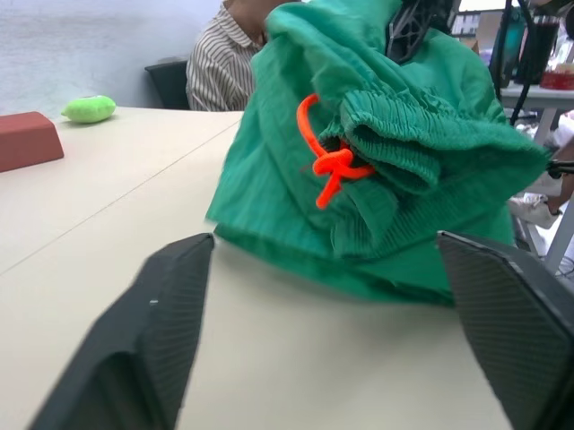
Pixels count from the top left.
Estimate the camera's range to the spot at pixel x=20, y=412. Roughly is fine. about 18 cm
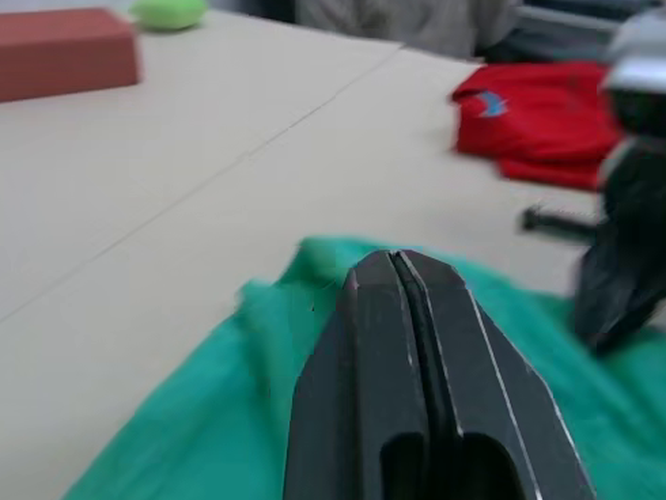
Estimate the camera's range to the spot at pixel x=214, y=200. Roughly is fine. about 38 cm
